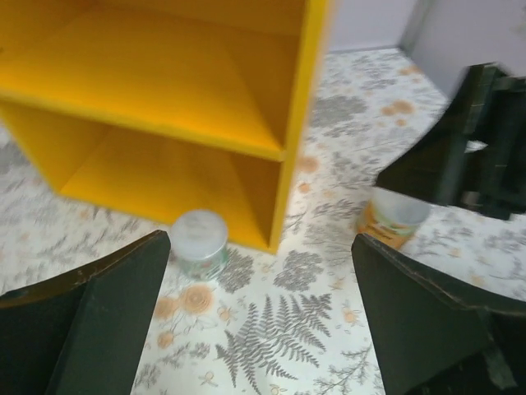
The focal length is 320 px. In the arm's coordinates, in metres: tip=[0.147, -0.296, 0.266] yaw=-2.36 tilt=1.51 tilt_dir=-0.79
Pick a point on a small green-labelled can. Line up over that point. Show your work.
Small green-labelled can: pixel (200, 243)
Going straight down, the gripper lands at: (238, 356)
Offset right in the image ~ -0.051 m
Offset up in the image ~ 0.107 m
Image right, in the arm's axes = (cos(yaw), sin(yaw)) = (cos(-2.36), sin(-2.36)) = (-0.710, -0.704)
Image up, in the arm's axes = (-sin(yaw), cos(yaw)) = (0.704, -0.710)
Move = offset right * image right + offset up * image up = -0.051 * (-0.710, -0.704) + 0.107 * (0.704, -0.710) = (0.112, -0.040) m
Goal = tip + move = (0.147, -0.296) + (0.112, -0.040) = (0.259, -0.336) m
Length of the move = sqrt(0.112**2 + (-0.040)**2) = 0.119 m
Already lined up (within 0.02 m)? 0.119 >= 0.02, so no
